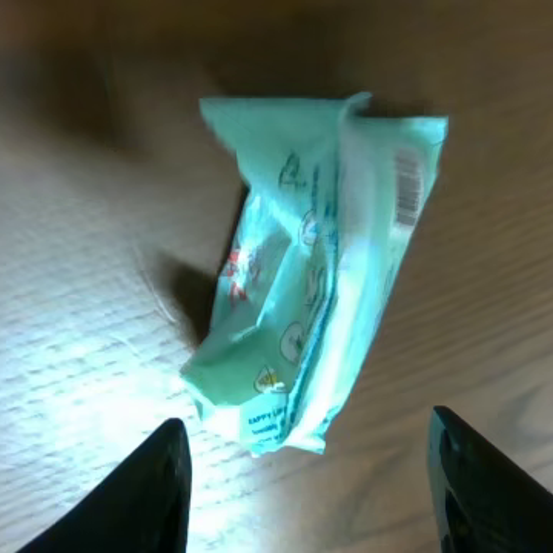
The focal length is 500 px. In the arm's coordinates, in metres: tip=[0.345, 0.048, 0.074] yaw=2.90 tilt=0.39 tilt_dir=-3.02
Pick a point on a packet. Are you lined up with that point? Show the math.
Packet: pixel (258, 363)
Spot straight below the gripper: (226, 340)
Offset right in the image ~ 0.007 m
Offset up in the image ~ -0.004 m
Image right, in the arm's axes = (cos(yaw), sin(yaw)) = (cos(2.90), sin(2.90)) = (-0.971, 0.239)
Image up, in the arm's axes = (-sin(yaw), cos(yaw)) = (-0.239, -0.971)
Move = offset right * image right + offset up * image up = 0.007 * (-0.971, 0.239) + (-0.004) * (-0.239, -0.971) = (-0.006, 0.006) m
Goal = tip + move = (0.345, 0.048) + (-0.006, 0.006) = (0.339, 0.054) m
Length of the move = sqrt((-0.006)**2 + 0.006**2) = 0.008 m
Lined up (within 0.02 m)? 0.008 < 0.02, so yes
